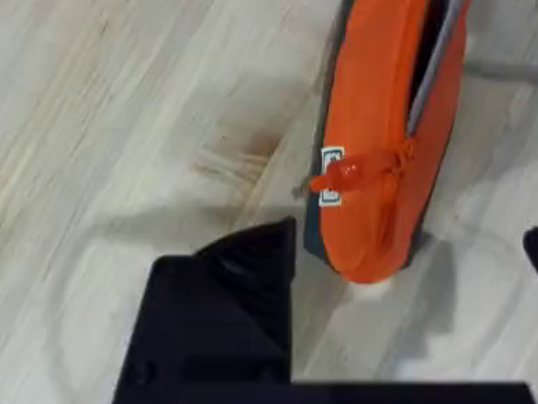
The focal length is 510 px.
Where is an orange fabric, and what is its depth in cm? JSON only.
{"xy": [367, 226], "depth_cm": 28.5}
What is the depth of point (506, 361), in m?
0.367
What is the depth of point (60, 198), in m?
0.343
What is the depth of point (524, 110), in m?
0.386
